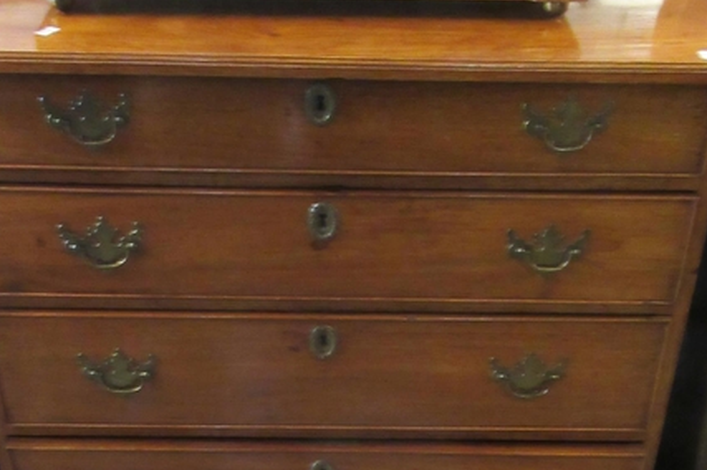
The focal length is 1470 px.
### Roughly how long would you say the brass hardware near 88,119 is in m? Digits only.
0.09

### the depth at the brass hardware near 88,119 in m? Digits only.
1.66

